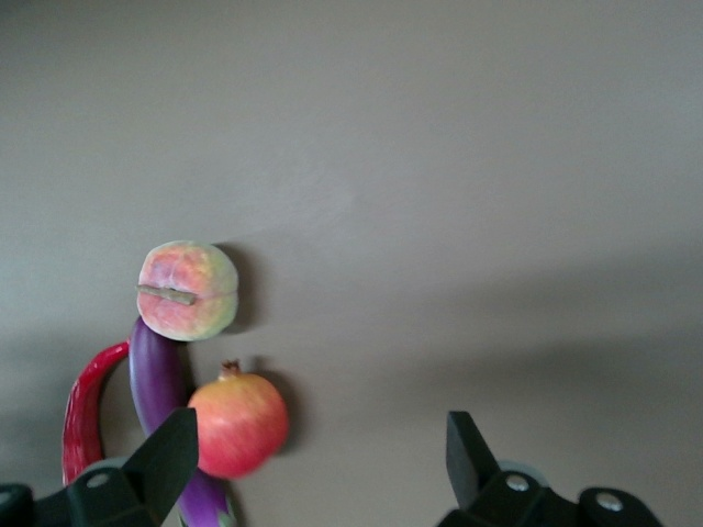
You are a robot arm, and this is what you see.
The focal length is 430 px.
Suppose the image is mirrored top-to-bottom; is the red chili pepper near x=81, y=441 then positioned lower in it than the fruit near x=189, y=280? No.
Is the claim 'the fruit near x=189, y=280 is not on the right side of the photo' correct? Yes.
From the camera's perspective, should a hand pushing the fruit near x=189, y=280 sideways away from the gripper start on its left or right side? Right.
